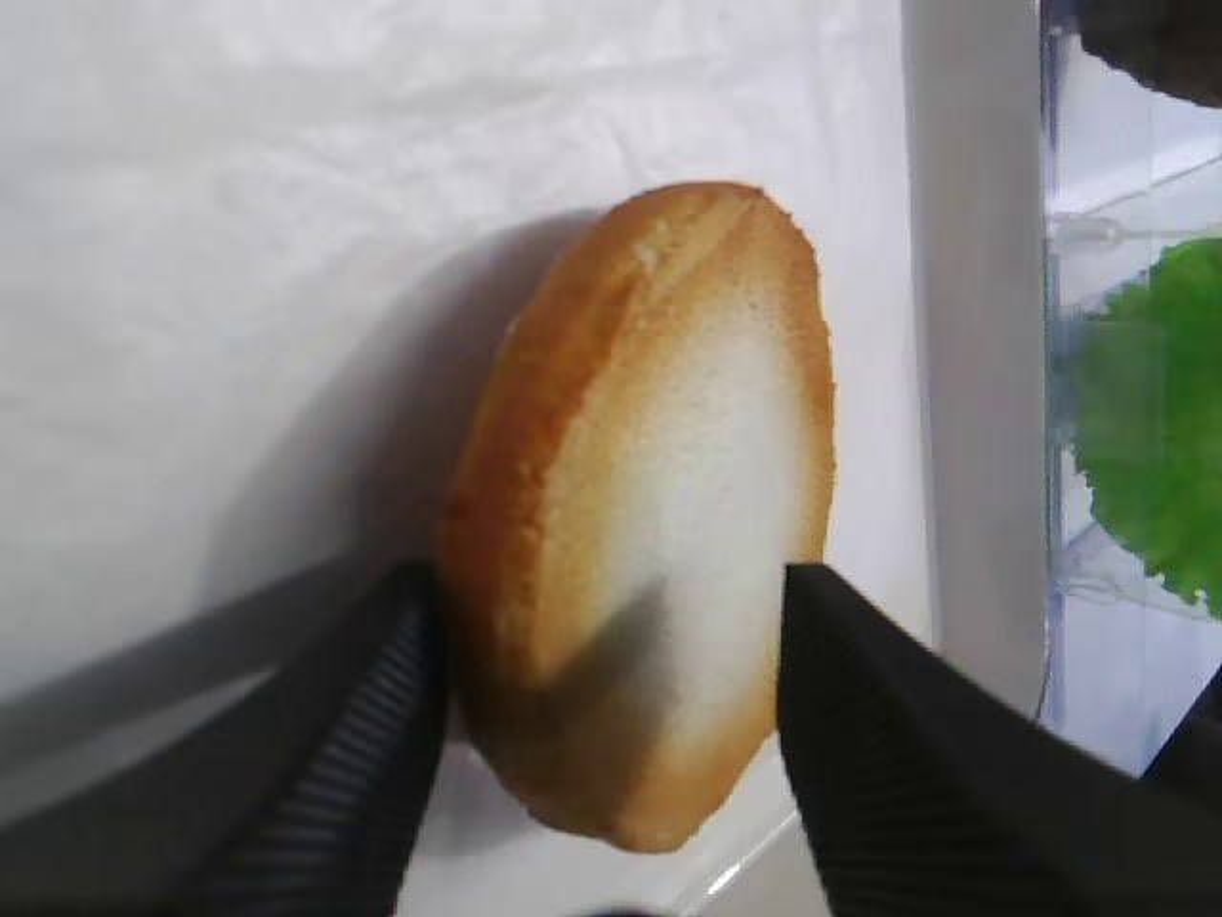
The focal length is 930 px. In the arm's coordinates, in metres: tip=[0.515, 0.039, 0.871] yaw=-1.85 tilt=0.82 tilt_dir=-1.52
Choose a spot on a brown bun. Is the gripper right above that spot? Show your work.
Brown bun: at (642, 482)
Where the gripper would land: (620, 630)
Gap right in the picture: about 0.005 m
Gap up in the picture: about 0.019 m
Picture right, in the arm's axes = (cos(yaw), sin(yaw)) = (cos(-1.85), sin(-1.85)) = (-0.276, -0.961)
Picture up, in the arm's axes = (-sin(yaw), cos(yaw)) = (0.961, -0.276)
Move = gap right * picture right + gap up * picture up = 0.005 * (-0.276, -0.961) + 0.019 * (0.961, -0.276) = (0.017, -0.010) m
Goal = tip + move = (0.515, 0.039) + (0.017, -0.010) = (0.532, 0.029) m
Distance to move = sqrt(0.017^2 + (-0.010)^2) = 0.01972 m
Lined up (within 0.02 m)? 0.01972 < 0.02, so yes
